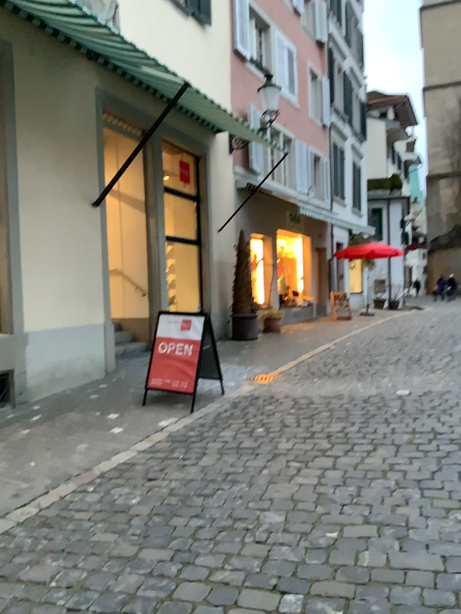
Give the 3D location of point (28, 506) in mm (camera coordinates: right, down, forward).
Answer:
(-1285, 1320, 3256)

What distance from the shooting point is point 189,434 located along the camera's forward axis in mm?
4445

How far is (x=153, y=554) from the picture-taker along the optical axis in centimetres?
253

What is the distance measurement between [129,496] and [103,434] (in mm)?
1415

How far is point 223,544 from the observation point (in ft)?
8.38

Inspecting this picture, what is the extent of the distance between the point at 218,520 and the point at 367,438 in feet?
5.08

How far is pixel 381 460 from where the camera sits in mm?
3410

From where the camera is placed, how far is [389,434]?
12.9 feet

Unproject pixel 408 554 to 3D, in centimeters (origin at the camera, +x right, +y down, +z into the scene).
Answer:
(80, 114, 229)

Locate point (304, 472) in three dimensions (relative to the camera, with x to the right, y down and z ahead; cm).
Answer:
(50, 114, 335)

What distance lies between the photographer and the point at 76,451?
13.7ft

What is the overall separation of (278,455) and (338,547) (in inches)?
51.8

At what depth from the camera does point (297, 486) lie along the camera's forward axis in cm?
314

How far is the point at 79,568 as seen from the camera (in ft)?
8.15

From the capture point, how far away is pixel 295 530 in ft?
8.59
